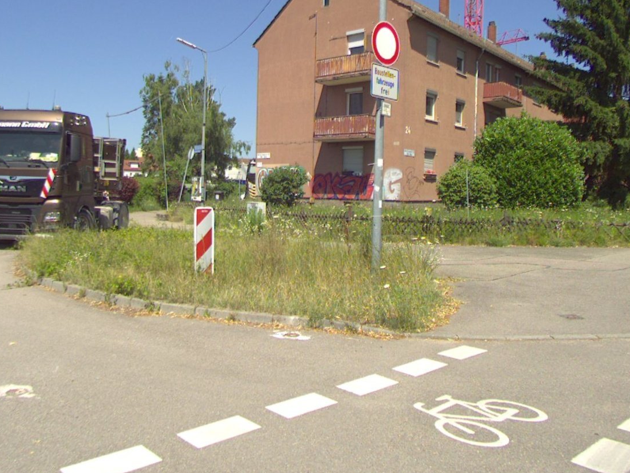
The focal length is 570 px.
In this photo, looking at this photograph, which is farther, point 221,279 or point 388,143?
point 388,143

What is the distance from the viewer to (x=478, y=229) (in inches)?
638

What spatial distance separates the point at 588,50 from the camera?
2835 cm

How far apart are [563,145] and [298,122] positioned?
1247 centimetres

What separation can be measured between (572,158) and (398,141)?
7.90m

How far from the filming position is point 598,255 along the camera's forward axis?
13.2 m

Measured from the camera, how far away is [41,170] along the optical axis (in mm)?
12841

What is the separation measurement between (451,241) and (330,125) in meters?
12.4

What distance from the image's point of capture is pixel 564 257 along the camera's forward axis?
12479mm

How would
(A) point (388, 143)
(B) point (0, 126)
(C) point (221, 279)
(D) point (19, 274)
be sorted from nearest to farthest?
(C) point (221, 279) → (D) point (19, 274) → (B) point (0, 126) → (A) point (388, 143)

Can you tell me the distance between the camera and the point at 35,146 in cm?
1354

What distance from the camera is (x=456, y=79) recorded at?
30709 mm

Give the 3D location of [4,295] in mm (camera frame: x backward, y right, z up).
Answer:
(-7758, -4398, -812)

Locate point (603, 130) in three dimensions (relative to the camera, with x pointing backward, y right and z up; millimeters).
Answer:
(-29817, 14238, 5132)

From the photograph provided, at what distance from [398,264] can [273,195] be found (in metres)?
16.4

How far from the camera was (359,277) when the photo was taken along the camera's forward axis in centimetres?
674

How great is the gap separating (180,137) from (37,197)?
3564cm

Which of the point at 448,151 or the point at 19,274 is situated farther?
the point at 448,151

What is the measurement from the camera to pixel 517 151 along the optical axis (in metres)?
26.9

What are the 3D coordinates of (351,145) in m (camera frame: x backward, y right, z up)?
(-27.83, 1.73, 4.25)

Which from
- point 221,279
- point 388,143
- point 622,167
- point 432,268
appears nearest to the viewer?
point 221,279

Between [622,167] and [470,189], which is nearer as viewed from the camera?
[470,189]

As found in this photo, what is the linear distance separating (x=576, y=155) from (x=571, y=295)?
21985 millimetres
